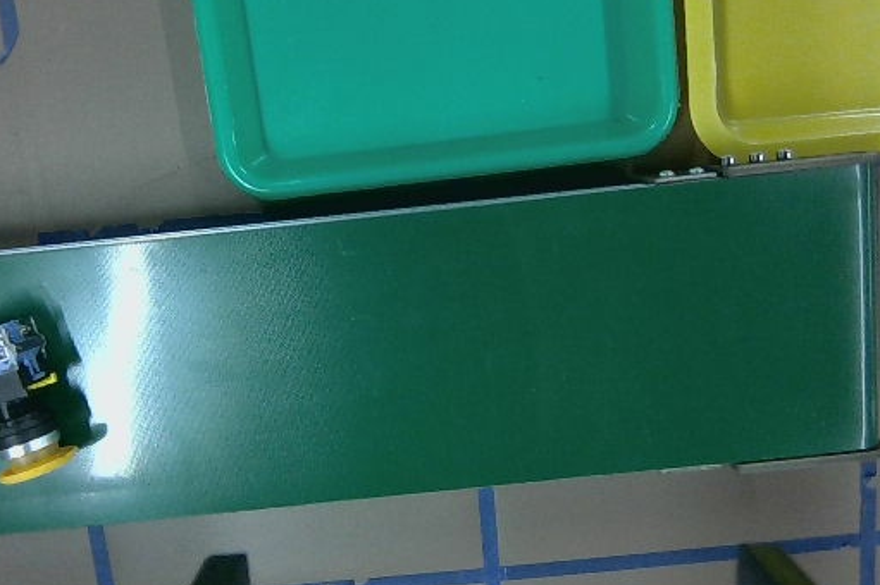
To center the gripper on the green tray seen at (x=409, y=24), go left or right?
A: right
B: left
B

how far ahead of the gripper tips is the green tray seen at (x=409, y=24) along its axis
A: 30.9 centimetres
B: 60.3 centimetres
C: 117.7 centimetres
A

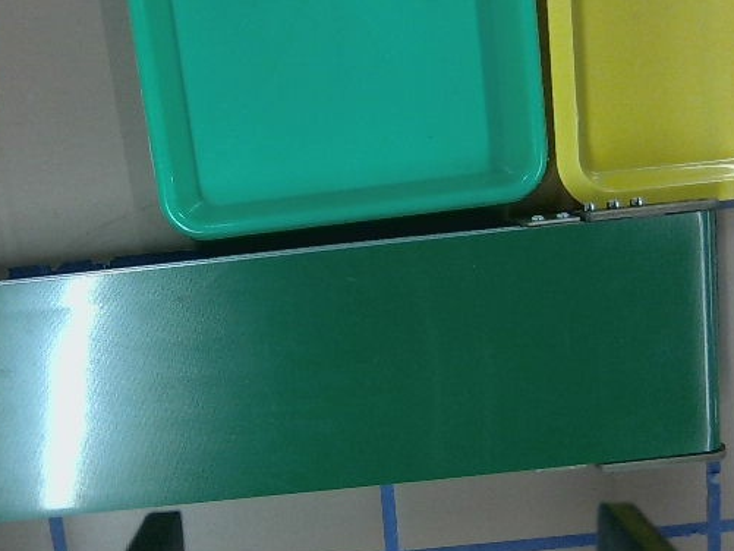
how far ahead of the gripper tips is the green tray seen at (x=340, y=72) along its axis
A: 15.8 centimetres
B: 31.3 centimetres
B

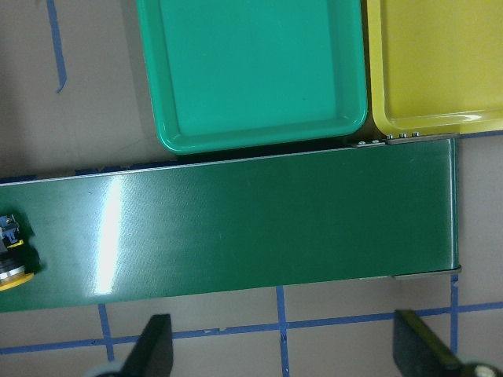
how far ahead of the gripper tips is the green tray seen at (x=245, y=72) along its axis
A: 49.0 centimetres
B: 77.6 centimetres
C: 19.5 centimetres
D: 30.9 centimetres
D

